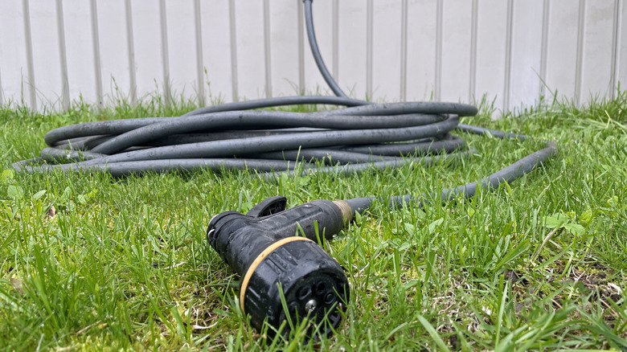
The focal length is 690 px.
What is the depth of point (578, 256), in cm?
49.6
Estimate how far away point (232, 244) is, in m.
0.442
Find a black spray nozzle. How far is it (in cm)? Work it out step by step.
Position in the image: (285, 261)
Endpoints: (235, 211), (335, 327)
Span in pixels = √((335 − 235)² + (327 − 211)²) = 153 px
Physical span ≈ 8.9 cm
Distance from the camera = focal length × physical span ÷ span in pixels = 690 × 8.9 ÷ 153 = 40.1 cm
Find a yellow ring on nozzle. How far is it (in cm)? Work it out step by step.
Position in the image: (260, 260)
Endpoints: (239, 306), (293, 236)
Span in pixels = √((293 − 239)² + (306 − 236)²) = 88 px
Physical span ≈ 5.1 cm
Distance from the camera = focal length × physical span ÷ span in pixels = 690 × 5.1 ÷ 88 = 40.0 cm
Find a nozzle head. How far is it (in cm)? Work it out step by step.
Position in the image: (297, 289)
Endpoints: (243, 292), (349, 288)
Span in pixels = √((349 − 243)² + (292 − 288)²) = 106 px
Physical span ≈ 6.0 cm
Distance from the camera = focal length × physical span ÷ span in pixels = 690 × 6.0 ÷ 106 = 39.1 cm
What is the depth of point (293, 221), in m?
0.491
